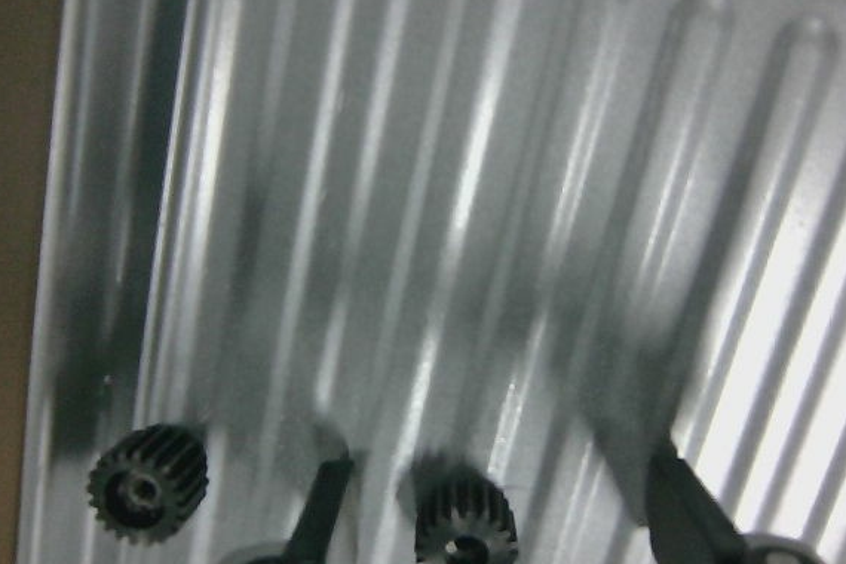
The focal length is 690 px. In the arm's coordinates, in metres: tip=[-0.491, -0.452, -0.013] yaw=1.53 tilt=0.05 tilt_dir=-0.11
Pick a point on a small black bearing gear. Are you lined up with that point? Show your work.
Small black bearing gear: pixel (147, 481)
Going straight down, the gripper lands at: (500, 491)
Gap right in the picture ≈ -0.073 m
Gap up in the picture ≈ 0.014 m
Picture right, in the arm's axes = (cos(yaw), sin(yaw)) = (cos(1.53), sin(1.53)) = (0.041, 0.999)
Picture up, in the arm's axes = (-sin(yaw), cos(yaw)) = (-0.999, 0.041)
Move = gap right × picture right + gap up × picture up = -0.073 × (0.041, 0.999) + 0.014 × (-0.999, 0.041) = (-0.017, -0.072) m
Target = tip + move = (-0.491, -0.452) + (-0.017, -0.072) = (-0.508, -0.524) m
Length of the move = √((-0.017)² + (-0.072)²) = 0.074 m
Lined up (within 0.02 m)? 0.074 ≥ 0.02, so no
